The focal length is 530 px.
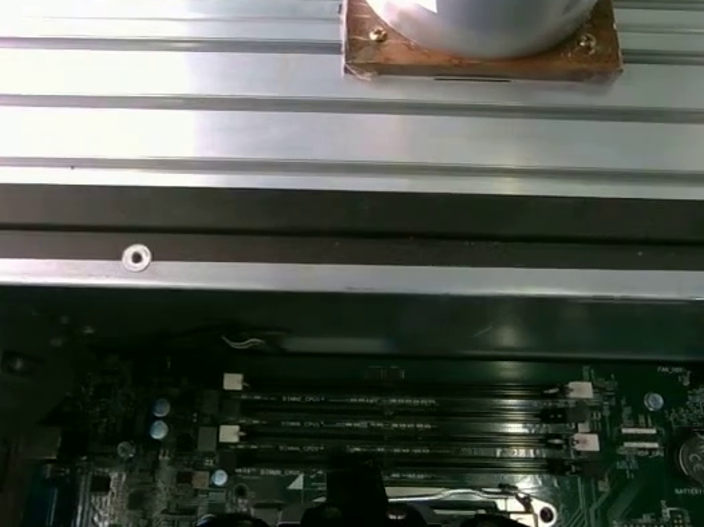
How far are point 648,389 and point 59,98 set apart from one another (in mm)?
338

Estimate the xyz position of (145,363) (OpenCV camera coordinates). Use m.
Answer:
(-0.092, 0.044, 0.229)

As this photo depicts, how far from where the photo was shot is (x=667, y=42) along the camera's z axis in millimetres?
323

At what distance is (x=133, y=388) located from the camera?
0.226 meters

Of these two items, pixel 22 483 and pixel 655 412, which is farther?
pixel 655 412

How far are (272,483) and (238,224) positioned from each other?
0.160 m

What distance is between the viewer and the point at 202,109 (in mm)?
295

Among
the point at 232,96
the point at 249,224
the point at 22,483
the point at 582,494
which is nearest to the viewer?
the point at 249,224

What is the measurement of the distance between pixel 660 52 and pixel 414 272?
311 millimetres

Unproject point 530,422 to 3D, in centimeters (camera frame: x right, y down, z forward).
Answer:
(7.6, 6.8, 23.0)

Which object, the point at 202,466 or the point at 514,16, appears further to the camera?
the point at 514,16

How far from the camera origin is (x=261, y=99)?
0.299 meters

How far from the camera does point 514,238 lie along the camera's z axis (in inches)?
3.75

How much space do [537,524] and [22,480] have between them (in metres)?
0.205

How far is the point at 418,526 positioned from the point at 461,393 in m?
0.129

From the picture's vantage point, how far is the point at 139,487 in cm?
21.4

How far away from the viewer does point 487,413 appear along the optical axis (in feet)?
0.756

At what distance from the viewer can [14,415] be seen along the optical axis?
0.510ft

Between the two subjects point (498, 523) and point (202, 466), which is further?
point (202, 466)

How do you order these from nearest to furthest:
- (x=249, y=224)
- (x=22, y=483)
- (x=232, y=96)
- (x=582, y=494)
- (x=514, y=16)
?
(x=249, y=224), (x=22, y=483), (x=582, y=494), (x=514, y=16), (x=232, y=96)

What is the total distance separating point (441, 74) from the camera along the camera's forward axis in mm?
306

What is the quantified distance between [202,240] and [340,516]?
65 millimetres

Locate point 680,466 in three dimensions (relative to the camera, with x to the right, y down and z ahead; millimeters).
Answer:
(137, 85, 226)
